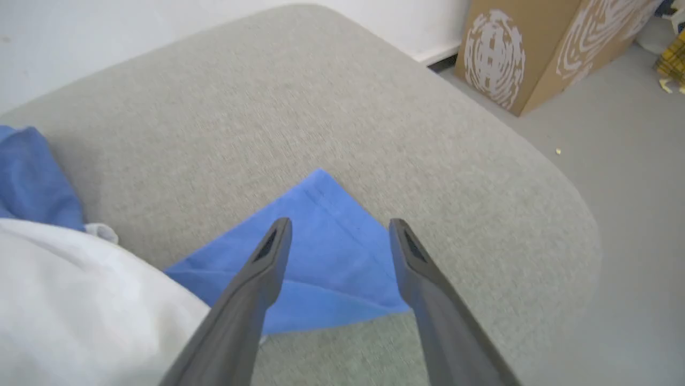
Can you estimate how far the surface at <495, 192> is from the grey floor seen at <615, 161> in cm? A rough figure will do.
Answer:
61
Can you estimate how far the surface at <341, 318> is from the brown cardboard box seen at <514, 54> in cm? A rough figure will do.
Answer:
72
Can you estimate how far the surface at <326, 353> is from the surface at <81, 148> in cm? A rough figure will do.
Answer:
28
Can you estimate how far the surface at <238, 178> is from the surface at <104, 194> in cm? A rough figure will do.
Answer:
10
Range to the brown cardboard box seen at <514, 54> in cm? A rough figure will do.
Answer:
58
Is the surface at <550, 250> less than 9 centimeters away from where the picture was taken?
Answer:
No.
